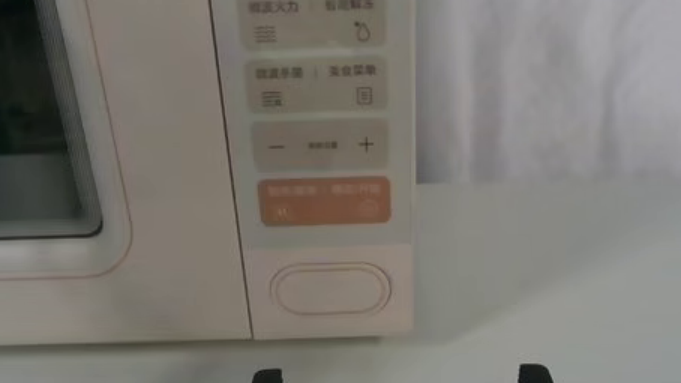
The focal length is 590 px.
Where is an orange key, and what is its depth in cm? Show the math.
Pixel: (330, 202)
Endpoints: (260, 203), (390, 199)
Size in pixels = sqrt((390 - 260)^2 + (203 - 199)^2) = 130 px
Actual size: about 5.8 cm
Distance from the camera = focal length * actual size / size in pixels = 590 * 5.8 / 130 = 26.3 cm
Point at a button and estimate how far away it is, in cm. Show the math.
Pixel: (330, 289)
Endpoints: (272, 292), (390, 286)
Size in pixels = sqrt((390 - 272)^2 + (292 - 286)^2) = 118 px
Actual size: about 5.6 cm
Distance from the camera = focal length * actual size / size in pixels = 590 * 5.6 / 118 = 28.0 cm
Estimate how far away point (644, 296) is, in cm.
34.5
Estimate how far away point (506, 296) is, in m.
0.347
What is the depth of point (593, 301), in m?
0.341
